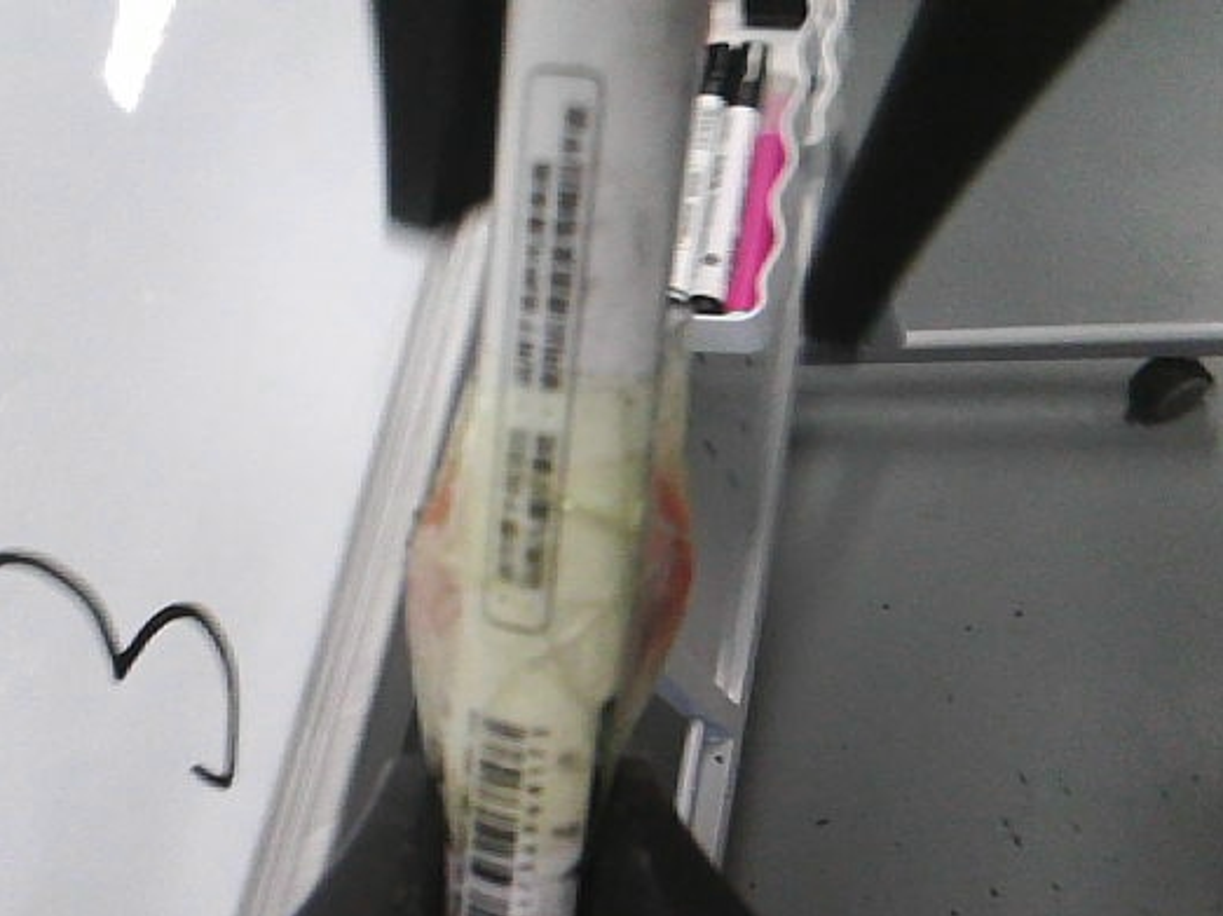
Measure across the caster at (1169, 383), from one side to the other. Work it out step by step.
Real span ≈ 5.7 cm
Opposite edges: (1167, 419), (1172, 356)
Span in pixels = sqrt((1172 - 1167)^2 + (419 - 356)^2) = 63 px
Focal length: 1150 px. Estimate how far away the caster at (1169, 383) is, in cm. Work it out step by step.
Distance = focal length * real span / span in pixels = 1150 * 5.7 / 63 = 104.0 cm
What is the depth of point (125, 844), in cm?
26.8
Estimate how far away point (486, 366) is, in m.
0.091
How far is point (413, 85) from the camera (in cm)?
10.3
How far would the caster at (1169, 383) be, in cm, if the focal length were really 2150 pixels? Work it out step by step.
Distance = focal length * real span / span in pixels = 2150 * 5.7 / 63 = 194.5 cm
